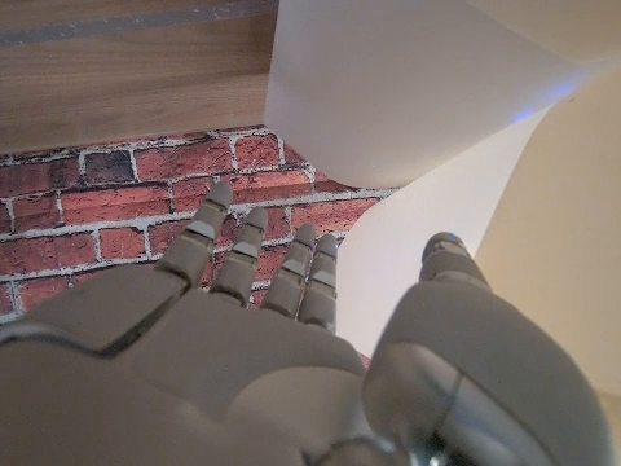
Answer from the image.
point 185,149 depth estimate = 55 centimeters
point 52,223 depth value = 52 centimeters
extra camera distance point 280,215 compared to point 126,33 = 26 centimeters
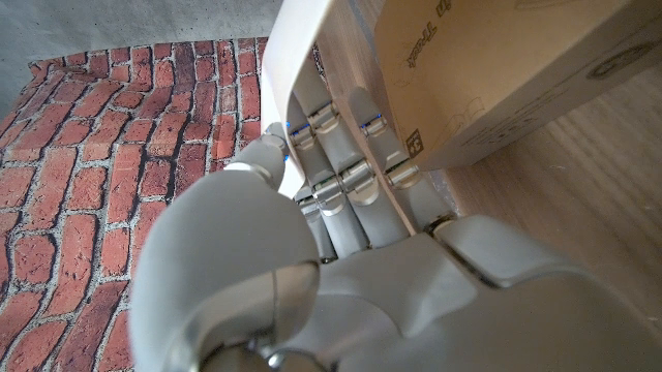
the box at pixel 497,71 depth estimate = 11 centimeters
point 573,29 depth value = 8 centimeters
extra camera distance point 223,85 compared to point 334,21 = 15 centimeters
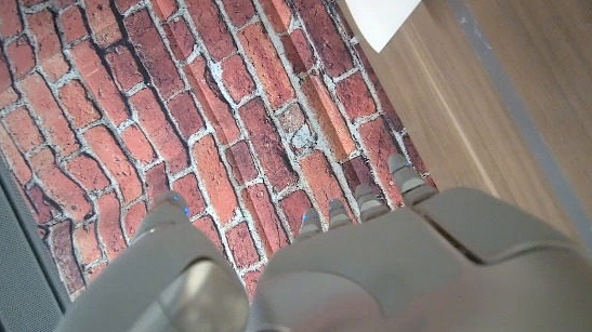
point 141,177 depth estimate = 57 centimeters
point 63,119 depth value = 55 centimeters
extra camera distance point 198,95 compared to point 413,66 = 20 centimeters
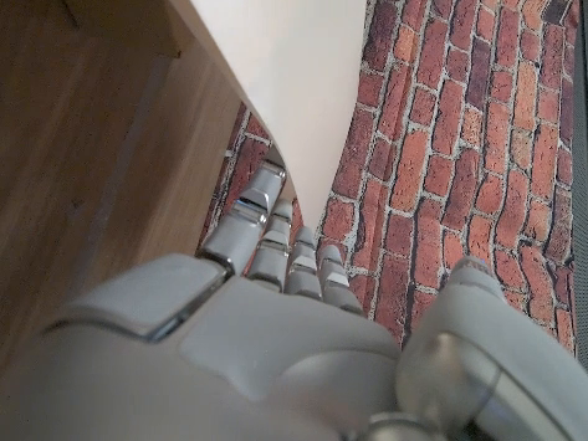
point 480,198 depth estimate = 59 centimeters
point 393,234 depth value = 57 centimeters
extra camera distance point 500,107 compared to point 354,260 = 9 centimeters
